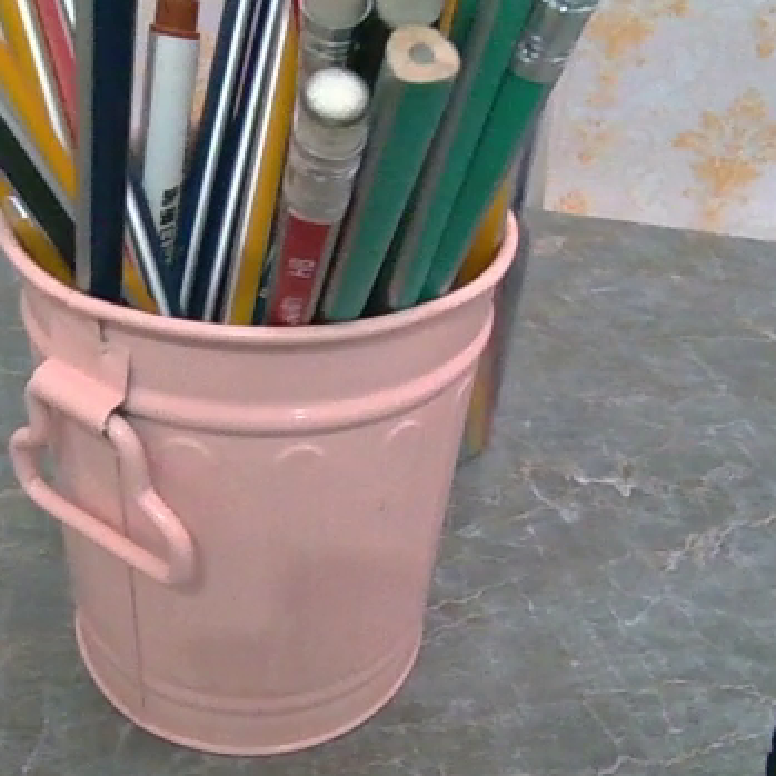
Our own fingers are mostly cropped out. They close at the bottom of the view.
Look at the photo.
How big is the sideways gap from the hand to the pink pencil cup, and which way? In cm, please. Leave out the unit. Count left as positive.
1.5
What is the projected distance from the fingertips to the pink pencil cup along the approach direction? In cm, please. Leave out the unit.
6.1
